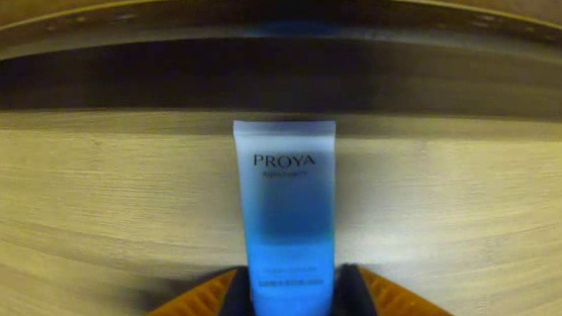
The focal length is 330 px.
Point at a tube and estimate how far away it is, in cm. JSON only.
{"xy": [285, 223], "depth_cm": 11.5}
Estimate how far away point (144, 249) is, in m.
0.134
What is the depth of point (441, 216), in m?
0.137
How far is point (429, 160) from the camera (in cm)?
14.0
